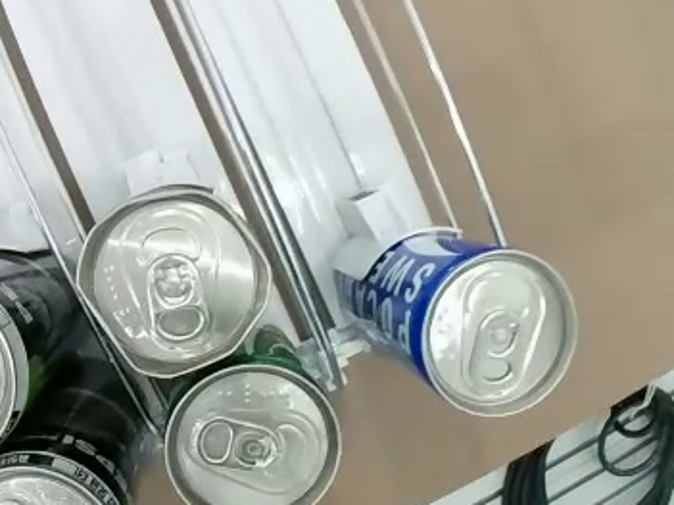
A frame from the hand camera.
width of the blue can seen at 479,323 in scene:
4 centimeters.
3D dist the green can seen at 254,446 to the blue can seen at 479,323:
7 centimeters.
